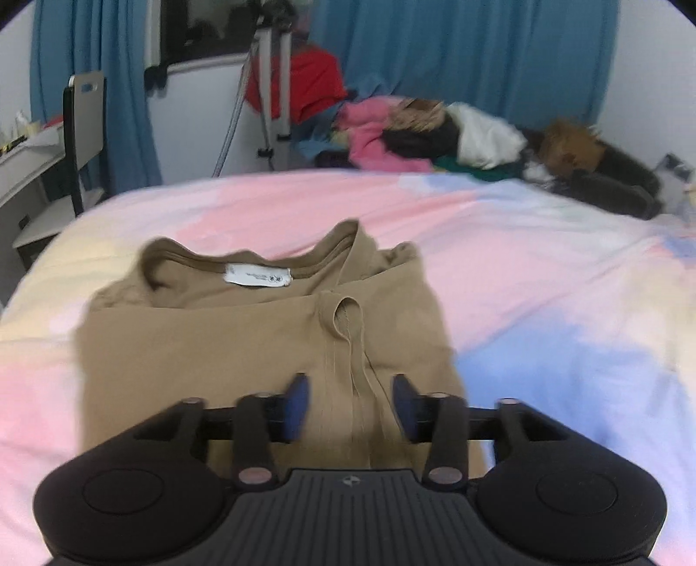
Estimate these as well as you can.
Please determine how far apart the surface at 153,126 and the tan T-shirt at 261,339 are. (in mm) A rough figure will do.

1716

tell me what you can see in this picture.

a tan shirt lies partly folded on a pastel bedspread in front of a black gripper, with a pile of clothes, a chair and blue curtains behind.

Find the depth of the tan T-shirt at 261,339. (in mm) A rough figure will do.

161

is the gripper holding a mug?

no, there's no mug in the gripper.

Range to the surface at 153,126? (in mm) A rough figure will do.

1263

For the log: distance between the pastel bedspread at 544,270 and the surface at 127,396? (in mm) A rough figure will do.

354

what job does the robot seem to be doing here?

folding a tan shirt

